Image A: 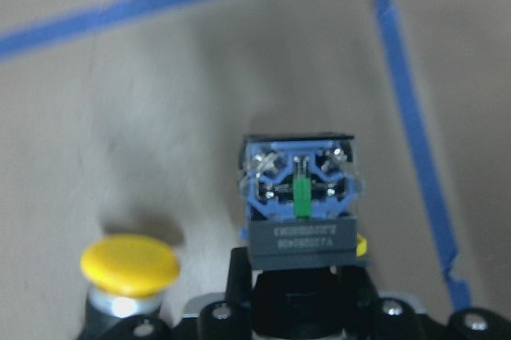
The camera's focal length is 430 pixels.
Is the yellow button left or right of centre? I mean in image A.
left
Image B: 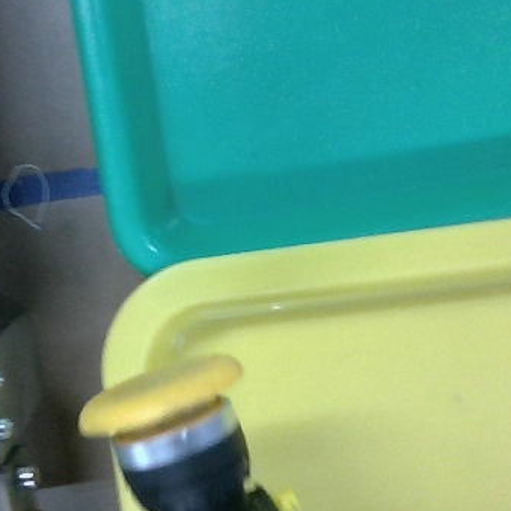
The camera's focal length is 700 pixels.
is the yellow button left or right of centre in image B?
left
